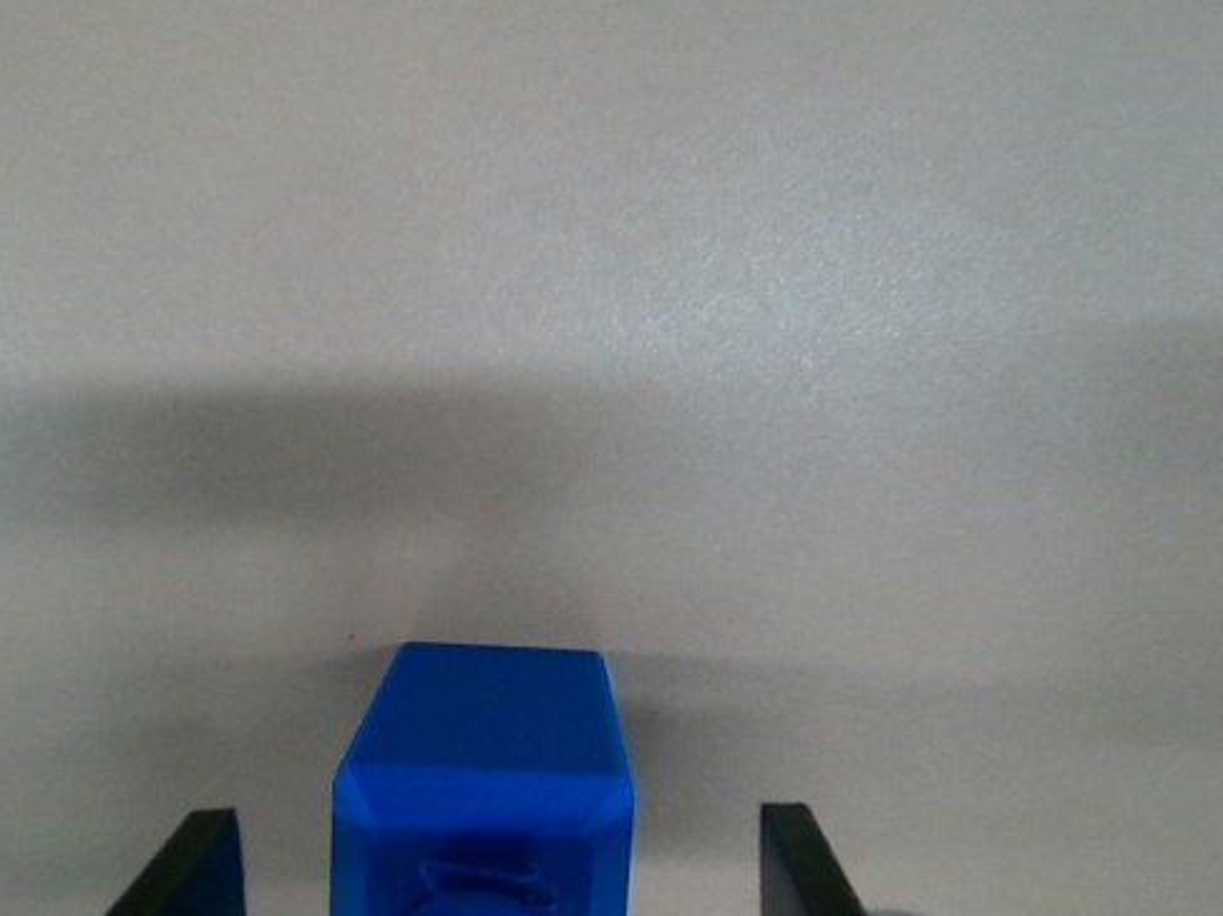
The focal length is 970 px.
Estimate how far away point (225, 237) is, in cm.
20.4
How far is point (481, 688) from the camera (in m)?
0.187
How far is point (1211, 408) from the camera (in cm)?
21.2
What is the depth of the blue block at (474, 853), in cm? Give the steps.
Real size ≈ 4.4 cm
Edges: (332, 846), (626, 862)
Apparent size = √((626 − 332)² + (862 − 846)²) = 294 px
Depth = focal length × real size / apparent size = 970 × 4.4 / 294 = 14.5 cm
